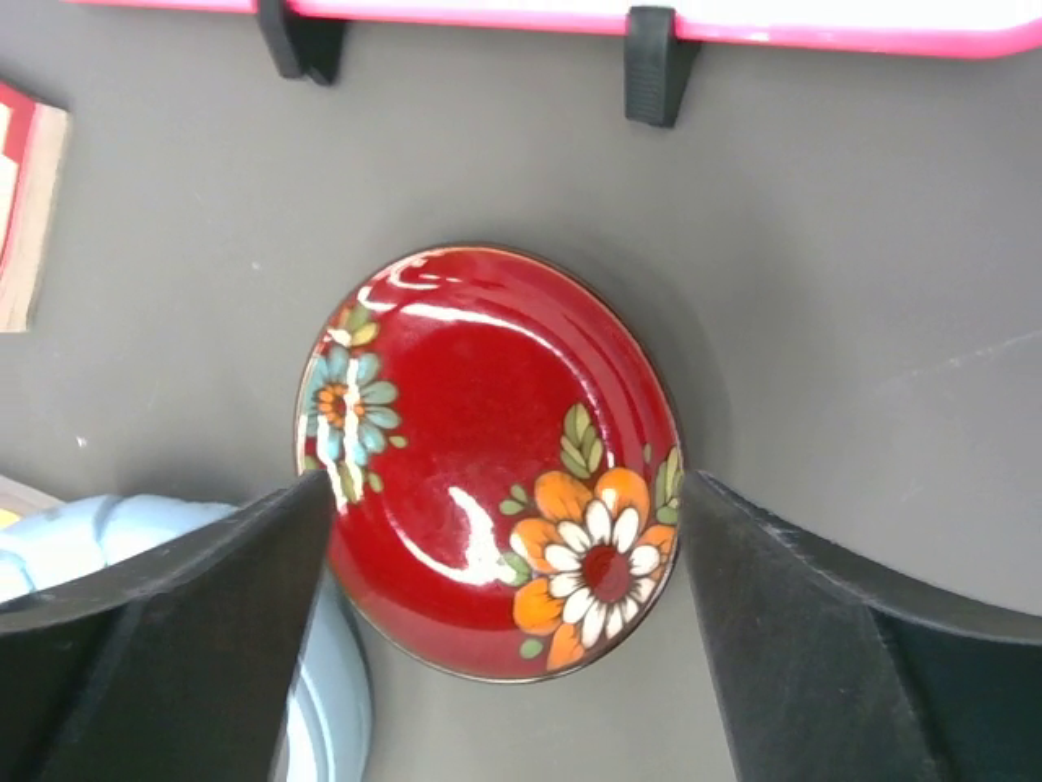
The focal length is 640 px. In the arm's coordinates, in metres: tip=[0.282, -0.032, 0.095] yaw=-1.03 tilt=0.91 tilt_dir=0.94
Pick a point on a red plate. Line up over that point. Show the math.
Red plate: pixel (485, 419)
Going straight down, the gripper lands at: (604, 446)
Offset right in the picture ~ -0.046 m
Offset up in the picture ~ 0.007 m
Picture right, in the arm's axes = (cos(yaw), sin(yaw)) = (cos(-1.03), sin(-1.03)) = (0.515, -0.857)
Picture up, in the arm's axes = (-sin(yaw), cos(yaw)) = (0.857, 0.515)
Move = offset right * picture right + offset up * picture up = -0.046 * (0.515, -0.857) + 0.007 * (0.857, 0.515) = (-0.018, 0.043) m
Target = tip + move = (0.282, -0.032) + (-0.018, 0.043) = (0.264, 0.011) m
Distance to move = sqrt((-0.018)**2 + 0.043**2) = 0.047 m
Lined up before the move (within 0.02 m)? 0.047 >= 0.02, so no
